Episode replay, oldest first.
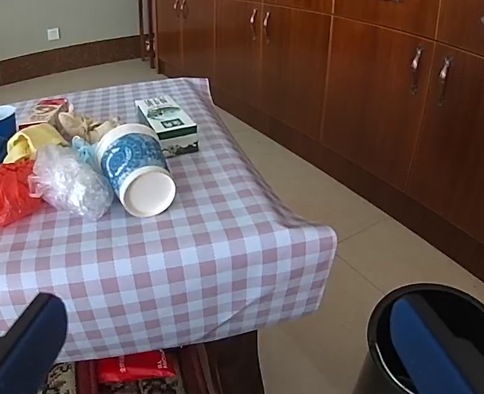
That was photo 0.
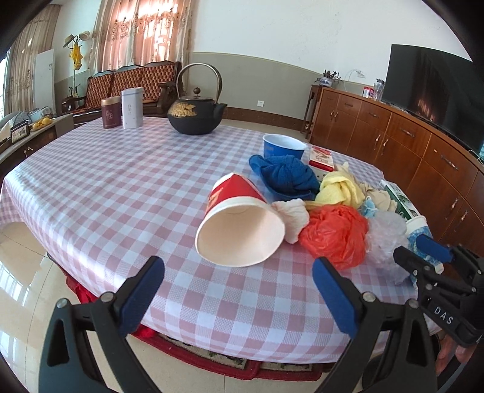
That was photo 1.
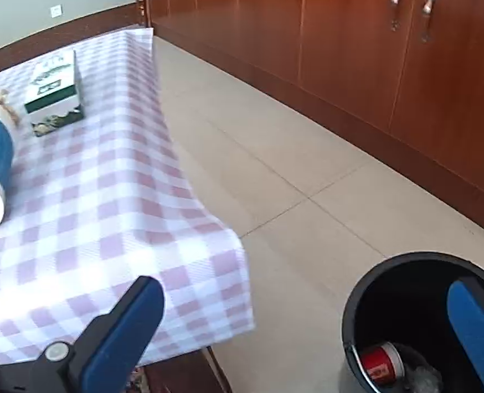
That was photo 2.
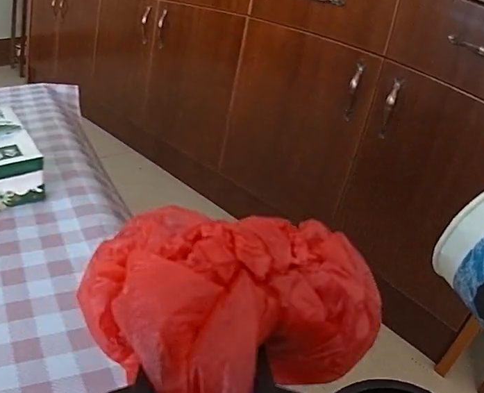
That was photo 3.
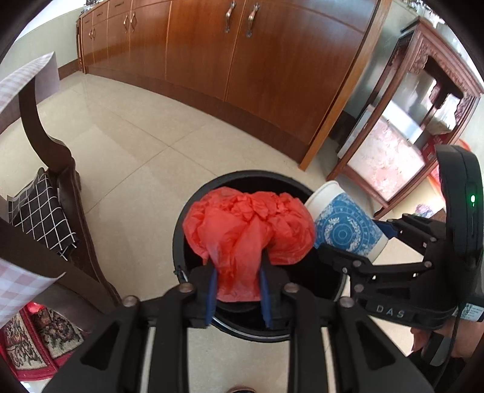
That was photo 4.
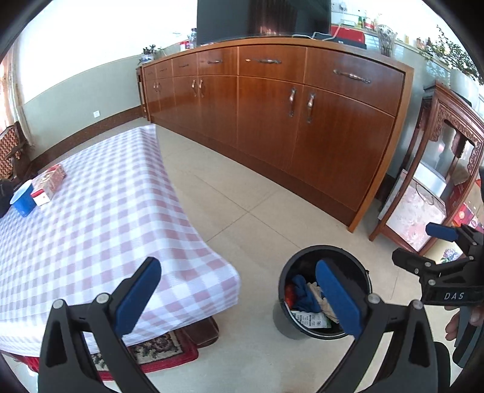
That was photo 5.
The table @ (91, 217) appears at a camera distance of 208 mm.
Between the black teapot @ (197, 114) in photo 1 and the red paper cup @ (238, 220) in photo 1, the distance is 337 mm.
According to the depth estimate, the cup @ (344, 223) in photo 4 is 145 mm from the camera.
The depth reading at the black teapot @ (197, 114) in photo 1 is 392 mm.
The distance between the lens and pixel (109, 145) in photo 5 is 403 mm.
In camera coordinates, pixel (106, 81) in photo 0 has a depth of 2344 mm.
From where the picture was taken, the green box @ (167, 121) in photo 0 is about 478 mm away.
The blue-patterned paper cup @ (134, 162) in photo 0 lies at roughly 351 mm from the camera.
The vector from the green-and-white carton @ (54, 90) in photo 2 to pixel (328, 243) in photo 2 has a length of 638 mm.
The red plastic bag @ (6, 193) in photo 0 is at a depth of 337 mm.
